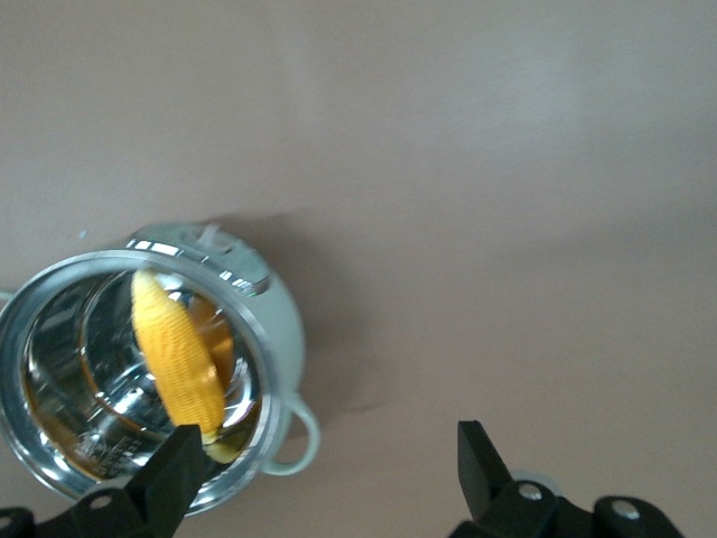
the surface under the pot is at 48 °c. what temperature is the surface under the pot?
48 °c

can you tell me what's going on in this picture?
a yellow ear of corn sits in a shiny metal pot with a pale green outside, resting on a plain beige-grey surface. two black gripper fingers reach in from the bottom edge, with the left one overlapping the pot.

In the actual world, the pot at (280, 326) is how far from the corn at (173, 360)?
~8.6 cm

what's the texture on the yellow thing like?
bumpy rows of kernels

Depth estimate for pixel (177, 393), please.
~34.2 cm

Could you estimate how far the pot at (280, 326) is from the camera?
~36.3 cm

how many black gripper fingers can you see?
there are two black gripper fingers.

